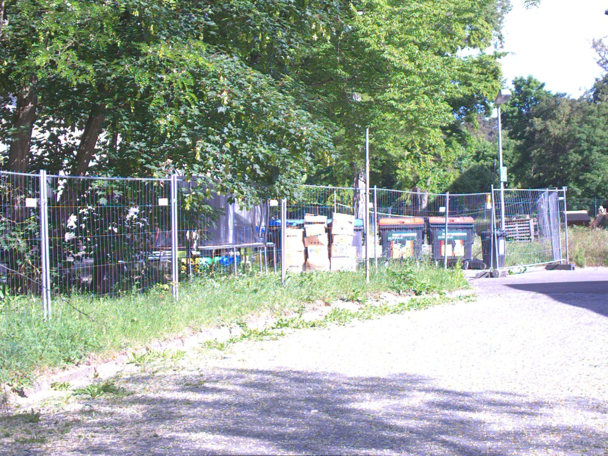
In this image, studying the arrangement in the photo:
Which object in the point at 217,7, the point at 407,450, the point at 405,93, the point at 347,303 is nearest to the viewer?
the point at 407,450

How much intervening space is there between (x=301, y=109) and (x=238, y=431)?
13.0 meters

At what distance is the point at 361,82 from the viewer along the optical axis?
120 ft

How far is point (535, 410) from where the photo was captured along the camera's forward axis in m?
10.2

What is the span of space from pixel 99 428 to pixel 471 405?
9.61 ft

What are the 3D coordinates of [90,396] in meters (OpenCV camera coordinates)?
(-1.85, 1.45, 11.22)

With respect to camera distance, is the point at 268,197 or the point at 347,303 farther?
the point at 347,303

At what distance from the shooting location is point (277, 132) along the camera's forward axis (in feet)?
61.0

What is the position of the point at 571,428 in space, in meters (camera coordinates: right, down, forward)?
(1.91, 1.42, 9.32)

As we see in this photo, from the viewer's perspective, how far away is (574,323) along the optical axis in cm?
1778

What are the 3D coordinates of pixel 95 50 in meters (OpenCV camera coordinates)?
(-3.08, -2.61, 19.20)

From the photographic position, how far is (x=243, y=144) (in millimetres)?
18139

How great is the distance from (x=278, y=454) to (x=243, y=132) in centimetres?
1023

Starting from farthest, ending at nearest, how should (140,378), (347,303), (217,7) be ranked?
(347,303), (217,7), (140,378)

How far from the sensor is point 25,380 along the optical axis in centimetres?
1145

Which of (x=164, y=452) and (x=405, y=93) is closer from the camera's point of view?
(x=164, y=452)

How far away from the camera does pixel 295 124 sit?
1847 cm

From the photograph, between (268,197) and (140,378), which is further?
(268,197)

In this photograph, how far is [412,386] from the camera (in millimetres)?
11638

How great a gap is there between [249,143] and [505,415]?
925cm

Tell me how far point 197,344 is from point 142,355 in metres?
1.77

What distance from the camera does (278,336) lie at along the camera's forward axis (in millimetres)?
16449

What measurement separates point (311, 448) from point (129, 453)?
120 centimetres
